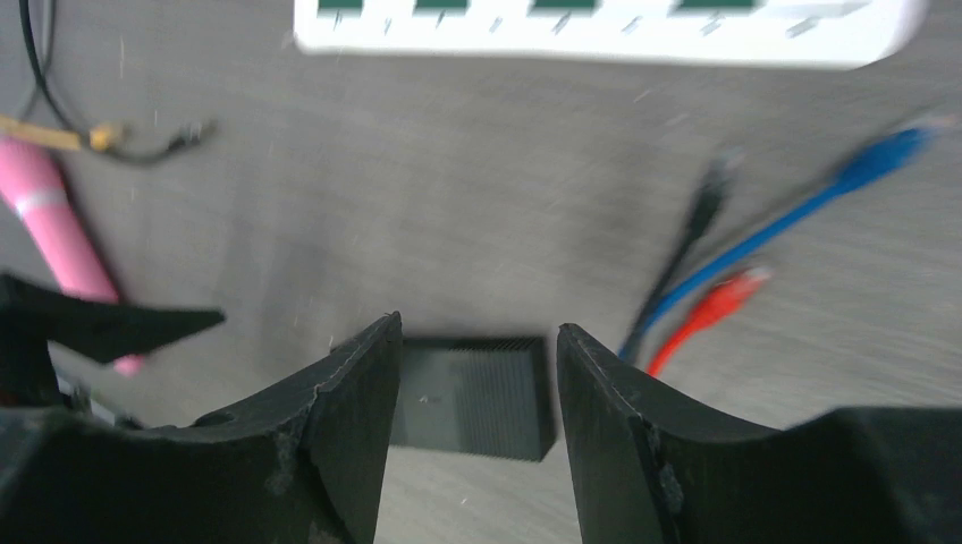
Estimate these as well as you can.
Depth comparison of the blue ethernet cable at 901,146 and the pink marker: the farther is the pink marker.
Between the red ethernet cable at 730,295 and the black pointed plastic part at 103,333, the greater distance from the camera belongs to the black pointed plastic part.
